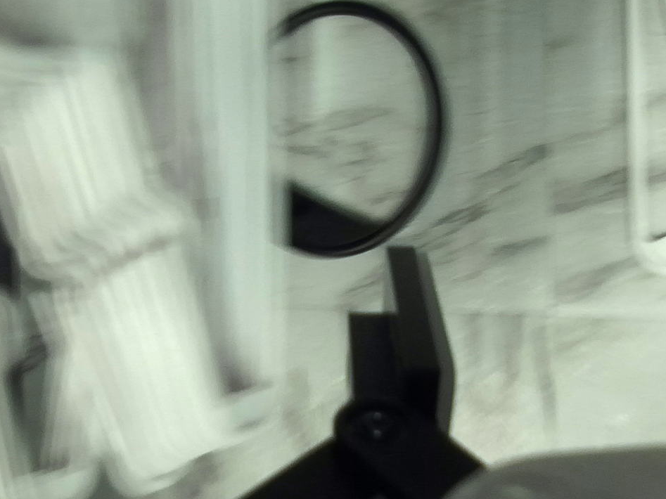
**Question:** Quick one: pixel column 641, row 50 or pixel column 378, row 413, which is farther out from the camera?
**Answer:** pixel column 641, row 50

**Question:** How much distance separates the camera from pixel column 195, row 351? (in centimetres)
**Answer:** 26.1

**Question:** How far does pixel column 265, row 240 sit from pixel column 299, row 24? (in centimetres)
**Answer:** 25.0

**Question:** If I'm looking through this camera, how far away is pixel column 265, row 240? (in centimetres)
**Answer:** 27.9

**Question:** Along the viewing direction, how far away is pixel column 347, row 490? (in centimetres)
**Answer:** 10.3

**Question:** How far does pixel column 347, row 490 sit from pixel column 641, row 50? (in centimetres)
**Answer:** 33.6

**Question:** I want to know how far pixel column 423, row 277 is from the camera. (in centimetres)
**Answer:** 13.5

**Question:** i need the depth for pixel column 299, row 24
(in centimetres)
**Answer:** 48.9

